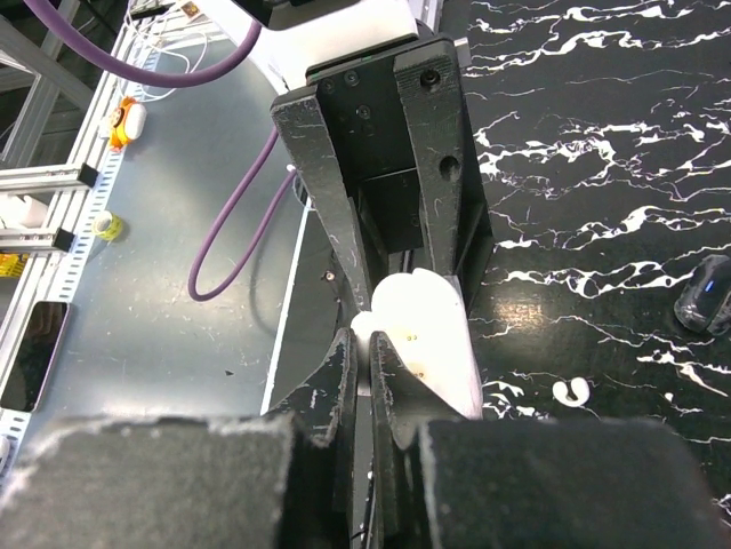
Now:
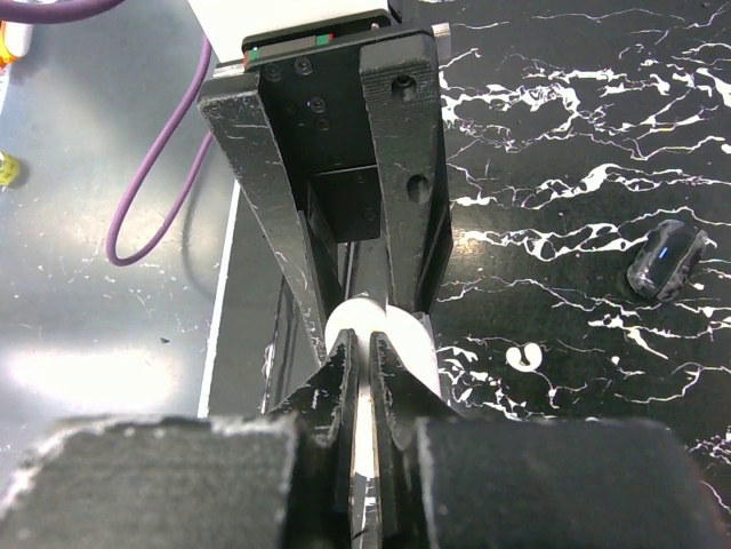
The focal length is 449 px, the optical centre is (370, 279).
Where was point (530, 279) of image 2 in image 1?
[574, 316]
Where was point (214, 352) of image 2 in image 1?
[272, 384]
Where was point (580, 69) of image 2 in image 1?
[614, 123]
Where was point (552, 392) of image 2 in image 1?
hidden
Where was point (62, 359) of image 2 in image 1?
[139, 389]
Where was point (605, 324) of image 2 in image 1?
[655, 359]
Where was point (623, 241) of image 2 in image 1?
[667, 278]
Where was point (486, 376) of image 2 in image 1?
[532, 411]
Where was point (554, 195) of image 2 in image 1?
[595, 236]
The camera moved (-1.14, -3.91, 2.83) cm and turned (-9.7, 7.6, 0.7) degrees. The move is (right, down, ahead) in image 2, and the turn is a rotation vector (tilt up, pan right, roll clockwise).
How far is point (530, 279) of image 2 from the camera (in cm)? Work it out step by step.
Match in image 1: (574, 316)
Lens distortion: small
Corrected for the turn = (574, 316) rotated by (9.7, -7.6, -0.7) degrees = (506, 238)
Parallax in y = 238 - 279 = -41 px
Pixels from centre = 238 - 279 = -41 px
Depth = (focal length · move down - pixels from centre · move ahead) / parallax = (449 · (-3.91) - (-41) · 2.83) / (-41) = (-1755.59 - (-116.03)) / (-41) = -1639.56 / (-41) = 40.0 cm
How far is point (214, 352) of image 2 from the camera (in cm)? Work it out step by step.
Match in image 1: (272, 384)
Lens distortion: small
Corrected for the turn = (272, 384) rotated by (9.7, -7.6, -0.7) degrees = (211, 310)
Parallax in y = 310 - 352 = -42 px
Pixels from centre = 310 - 279 = 31 px
Depth = (focal length · move down - pixels from centre · move ahead) / parallax = (449 · (-3.91) - 31 · 2.83) / (-42) = (-1755.59 - 87.73) / (-42) = -1843.32 / (-42) = 43.9 cm
